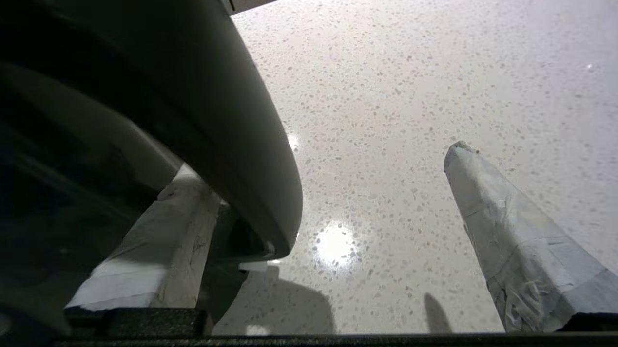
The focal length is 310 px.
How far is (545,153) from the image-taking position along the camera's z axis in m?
0.246

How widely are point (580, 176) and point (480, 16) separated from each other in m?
0.188

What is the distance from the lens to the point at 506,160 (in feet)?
0.810

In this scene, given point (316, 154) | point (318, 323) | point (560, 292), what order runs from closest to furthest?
point (560, 292), point (318, 323), point (316, 154)

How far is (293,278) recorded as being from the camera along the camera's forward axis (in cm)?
22.2

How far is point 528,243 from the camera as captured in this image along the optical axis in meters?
0.075

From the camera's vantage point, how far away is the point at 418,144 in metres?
0.261

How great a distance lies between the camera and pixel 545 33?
11.78 inches

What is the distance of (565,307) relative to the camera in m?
0.064

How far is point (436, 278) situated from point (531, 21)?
27.7cm

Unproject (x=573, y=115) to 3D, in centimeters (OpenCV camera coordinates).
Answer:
(22.1, -4.9, 25.8)

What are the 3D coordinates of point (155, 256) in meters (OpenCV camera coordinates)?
(-0.036, 0.020, 0.073)

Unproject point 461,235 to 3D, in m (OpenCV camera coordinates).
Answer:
(0.110, 0.044, 0.223)

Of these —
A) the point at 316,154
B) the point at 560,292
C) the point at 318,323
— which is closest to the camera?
the point at 560,292

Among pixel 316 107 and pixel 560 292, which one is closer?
pixel 560 292

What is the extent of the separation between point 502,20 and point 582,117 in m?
0.126

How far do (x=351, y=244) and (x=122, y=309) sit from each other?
0.596 ft

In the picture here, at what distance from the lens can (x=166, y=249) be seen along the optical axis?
0.246 feet

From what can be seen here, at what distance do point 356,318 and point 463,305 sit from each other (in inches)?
2.79

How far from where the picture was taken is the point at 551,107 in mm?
263

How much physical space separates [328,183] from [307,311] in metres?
0.097

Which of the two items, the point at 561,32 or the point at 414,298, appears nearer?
the point at 414,298

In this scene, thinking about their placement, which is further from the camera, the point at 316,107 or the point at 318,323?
the point at 316,107
